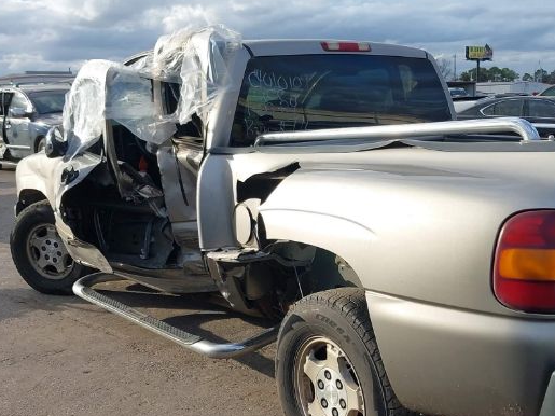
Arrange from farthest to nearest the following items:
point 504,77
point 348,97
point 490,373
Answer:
point 504,77
point 348,97
point 490,373

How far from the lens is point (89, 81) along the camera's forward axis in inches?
217

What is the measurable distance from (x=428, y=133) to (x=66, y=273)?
434 cm

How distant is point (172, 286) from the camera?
4.96 metres

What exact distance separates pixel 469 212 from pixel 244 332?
2.97 metres

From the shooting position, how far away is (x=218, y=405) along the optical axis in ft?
13.8

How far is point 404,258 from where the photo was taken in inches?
107

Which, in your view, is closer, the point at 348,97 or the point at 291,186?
the point at 291,186

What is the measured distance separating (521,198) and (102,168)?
3.61m

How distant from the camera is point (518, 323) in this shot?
246cm

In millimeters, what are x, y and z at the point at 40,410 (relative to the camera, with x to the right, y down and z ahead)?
(-1307, 1119, 4264)

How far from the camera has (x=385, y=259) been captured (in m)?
2.79

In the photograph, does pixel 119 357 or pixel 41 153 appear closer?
pixel 119 357

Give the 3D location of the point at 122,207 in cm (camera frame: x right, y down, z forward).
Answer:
(-112, 0, 554)

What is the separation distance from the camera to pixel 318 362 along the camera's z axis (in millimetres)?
3338

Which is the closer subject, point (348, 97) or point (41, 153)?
point (348, 97)

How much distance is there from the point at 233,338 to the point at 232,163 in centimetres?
159

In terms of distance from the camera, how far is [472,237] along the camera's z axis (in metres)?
2.53

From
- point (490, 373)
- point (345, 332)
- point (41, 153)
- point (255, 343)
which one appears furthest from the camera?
point (41, 153)

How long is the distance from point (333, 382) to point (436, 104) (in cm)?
253

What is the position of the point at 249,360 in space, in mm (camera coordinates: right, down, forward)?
(-178, 982, 4859)

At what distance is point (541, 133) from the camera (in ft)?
13.6

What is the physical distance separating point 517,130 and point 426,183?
1.33ft
